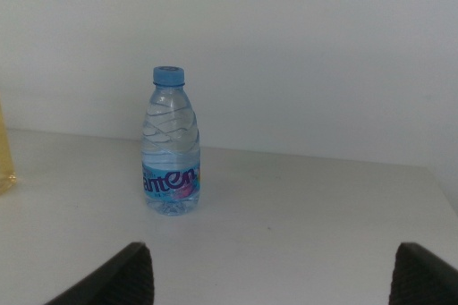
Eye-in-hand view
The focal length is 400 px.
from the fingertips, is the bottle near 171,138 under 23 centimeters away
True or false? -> False
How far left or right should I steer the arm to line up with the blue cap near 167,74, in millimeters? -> Left: 100 millimeters
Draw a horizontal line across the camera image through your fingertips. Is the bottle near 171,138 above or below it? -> Above
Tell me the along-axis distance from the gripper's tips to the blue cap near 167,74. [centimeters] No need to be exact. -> 33 centimeters
